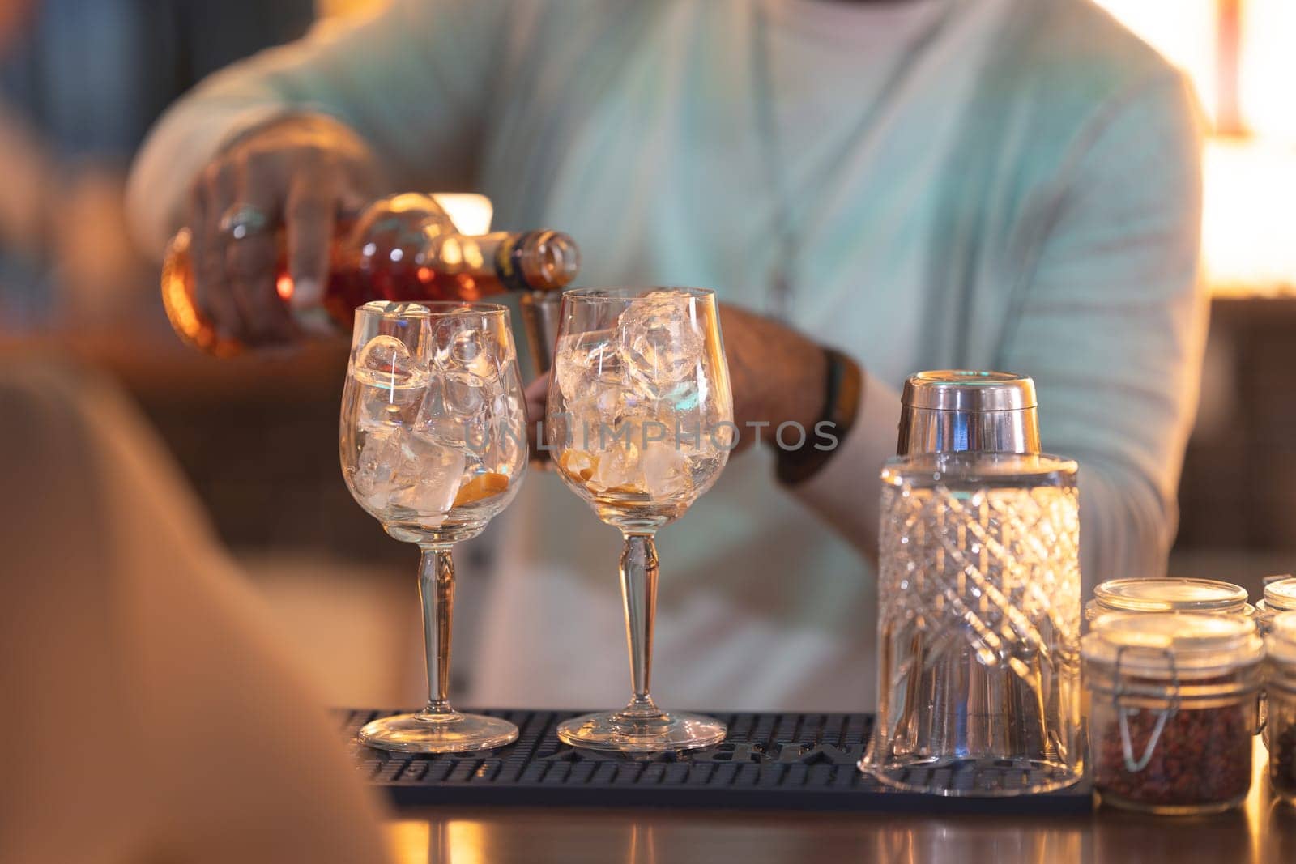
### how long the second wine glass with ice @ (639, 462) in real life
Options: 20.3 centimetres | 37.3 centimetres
20.3 centimetres

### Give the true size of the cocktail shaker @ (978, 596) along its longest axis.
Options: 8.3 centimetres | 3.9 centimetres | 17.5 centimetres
17.5 centimetres

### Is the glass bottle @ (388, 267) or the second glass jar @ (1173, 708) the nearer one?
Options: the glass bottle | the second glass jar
the second glass jar

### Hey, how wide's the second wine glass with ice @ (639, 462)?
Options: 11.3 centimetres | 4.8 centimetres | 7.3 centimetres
7.3 centimetres

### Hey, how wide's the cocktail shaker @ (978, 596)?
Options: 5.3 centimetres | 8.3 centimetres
8.3 centimetres

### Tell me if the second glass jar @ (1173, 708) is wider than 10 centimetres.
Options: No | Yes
No

